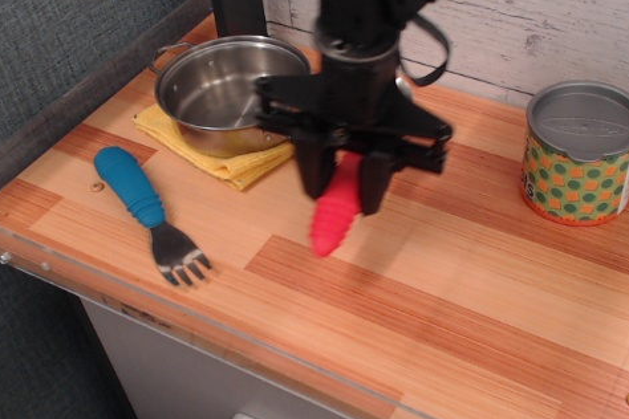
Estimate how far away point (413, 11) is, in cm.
35.5
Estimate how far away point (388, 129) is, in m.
0.394
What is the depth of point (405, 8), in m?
0.347
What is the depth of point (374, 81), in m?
0.372
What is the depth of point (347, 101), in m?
0.386
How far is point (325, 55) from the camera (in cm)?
35.9
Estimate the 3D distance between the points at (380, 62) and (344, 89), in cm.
2.8
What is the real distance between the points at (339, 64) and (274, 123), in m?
0.076
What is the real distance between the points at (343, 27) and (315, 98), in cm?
5.7
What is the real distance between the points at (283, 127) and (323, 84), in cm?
4.9
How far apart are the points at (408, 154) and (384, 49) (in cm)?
6.7
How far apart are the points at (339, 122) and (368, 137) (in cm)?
2.5
